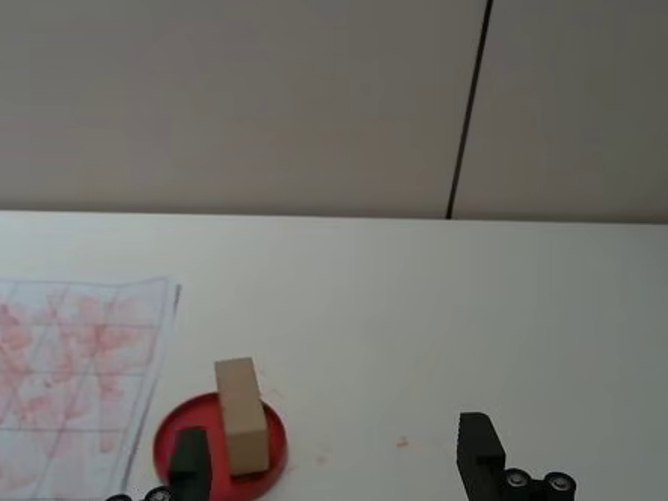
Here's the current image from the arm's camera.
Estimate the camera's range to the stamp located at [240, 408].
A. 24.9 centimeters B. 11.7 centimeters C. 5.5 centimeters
A.
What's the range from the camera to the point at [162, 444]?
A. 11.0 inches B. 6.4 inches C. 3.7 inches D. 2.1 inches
A.
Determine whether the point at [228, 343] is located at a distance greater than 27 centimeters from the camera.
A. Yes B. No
A.
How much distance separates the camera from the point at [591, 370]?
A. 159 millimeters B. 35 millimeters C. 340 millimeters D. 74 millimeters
C.
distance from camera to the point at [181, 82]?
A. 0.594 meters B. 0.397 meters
B.
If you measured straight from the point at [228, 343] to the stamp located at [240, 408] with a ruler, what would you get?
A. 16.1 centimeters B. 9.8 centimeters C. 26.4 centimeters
B.
